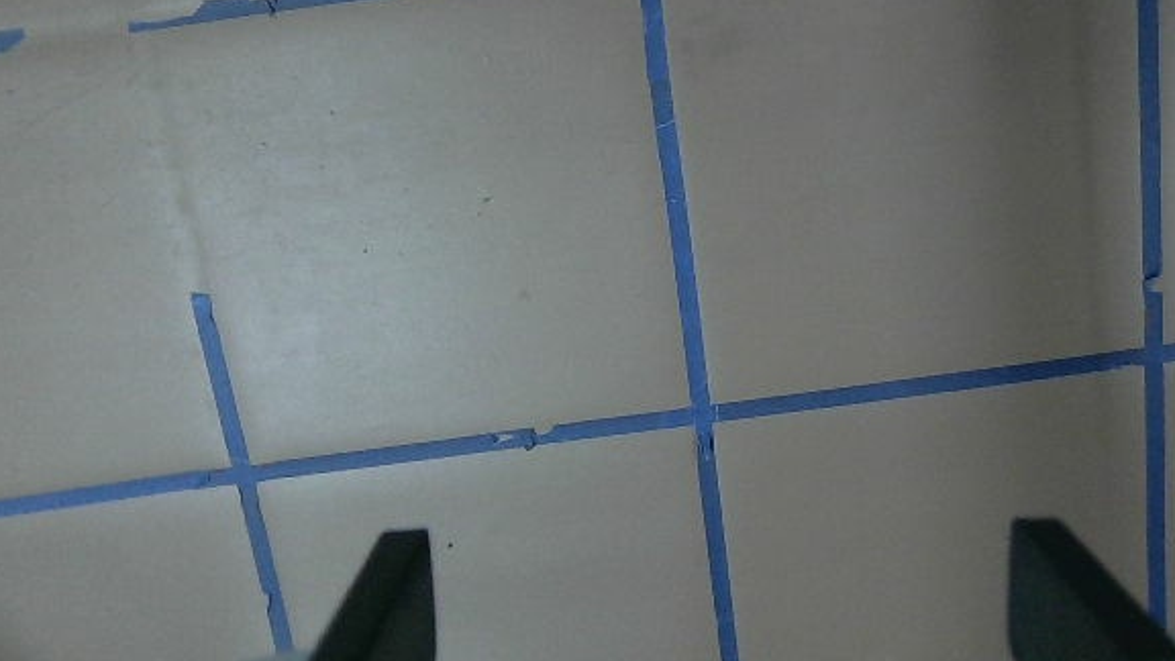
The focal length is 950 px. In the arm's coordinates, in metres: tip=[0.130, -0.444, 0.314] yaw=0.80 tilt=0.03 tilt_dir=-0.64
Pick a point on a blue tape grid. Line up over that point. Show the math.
Blue tape grid: pixel (661, 123)
Spot straight below the gripper: (667, 226)
Gap right in the image ≈ -0.002 m
Gap up in the image ≈ 0.052 m
Image right, in the arm's axes = (cos(yaw), sin(yaw)) = (cos(0.80), sin(0.80)) = (0.697, 0.717)
Image up, in the arm's axes = (-sin(yaw), cos(yaw)) = (-0.717, 0.697)
Move = gap right · image right + gap up · image up = -0.002 · (0.697, 0.717) + 0.052 · (-0.717, 0.697) = (-0.039, 0.035) m
Target = tip + move = (0.130, -0.444) + (-0.039, 0.035) = (0.091, -0.409) m
Length of the move = √((-0.039)² + 0.035²) = 0.052 m
Lined up before moving (within 0.02 m)? 0.052 ≥ 0.02, so no
